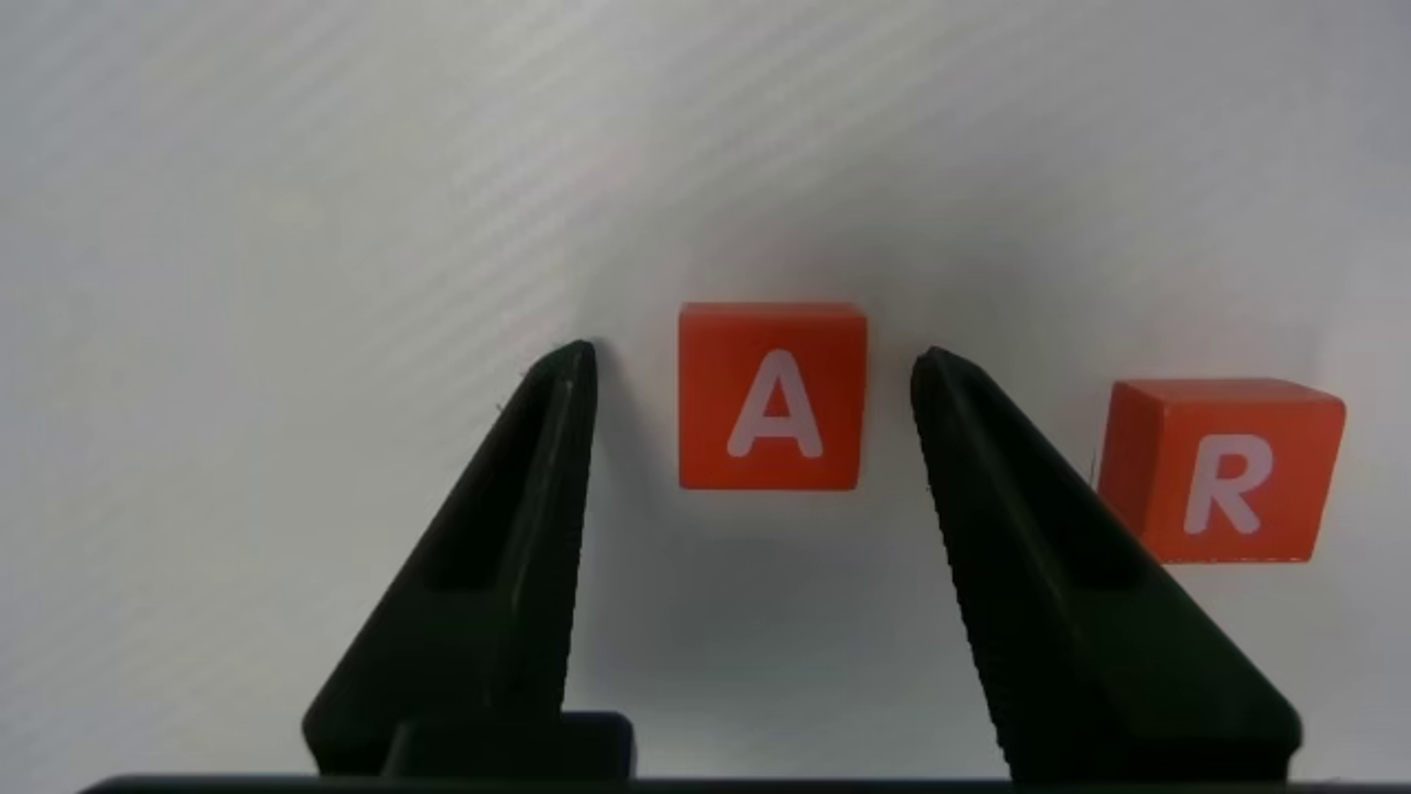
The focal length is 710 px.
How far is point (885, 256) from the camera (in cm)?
12.3
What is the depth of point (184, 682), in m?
0.147
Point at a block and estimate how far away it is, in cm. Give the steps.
Position in the image: (772, 356)
Edge pixels: (680, 397), (865, 397)
Span in the image = 865 - 680 = 185 px
True span: about 2.9 cm
Distance = focal length * true span / span in the image = 710 * 2.9 / 185 = 11.1 cm
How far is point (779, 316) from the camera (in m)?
0.111
